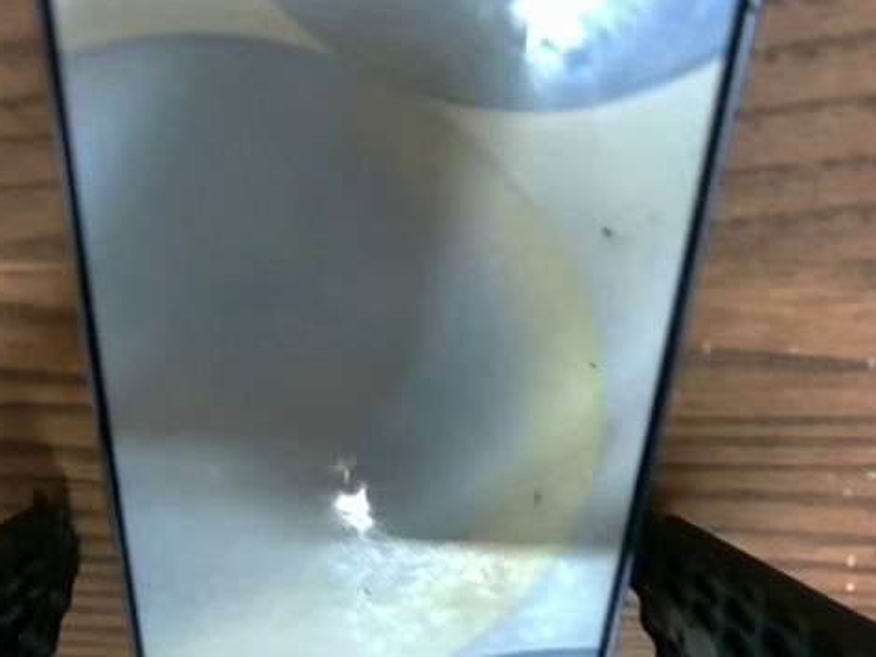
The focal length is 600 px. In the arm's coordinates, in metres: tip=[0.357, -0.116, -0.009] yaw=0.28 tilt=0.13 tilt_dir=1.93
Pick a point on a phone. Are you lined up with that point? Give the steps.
Phone: pixel (391, 177)
Where the gripper would land: (353, 538)
Error right in the image ≈ 0.005 m
Error up in the image ≈ 0.057 m
Image right, in the arm's axes = (cos(yaw), sin(yaw)) = (cos(0.28), sin(0.28)) = (0.961, 0.276)
Image up, in the arm's axes = (-sin(yaw), cos(yaw)) = (-0.276, 0.961)
Move = error right × image right + error up × image up = 0.005 × (0.961, 0.276) + 0.057 × (-0.276, 0.961) = (-0.011, 0.056) m
Target = tip + move = (0.357, -0.116) + (-0.011, 0.056) = (0.346, -0.060) m
Distance to move = √((-0.011)² + 0.056²) = 0.057 m
Lined up (within 0.02 m)? 0.057 ≥ 0.02, so no
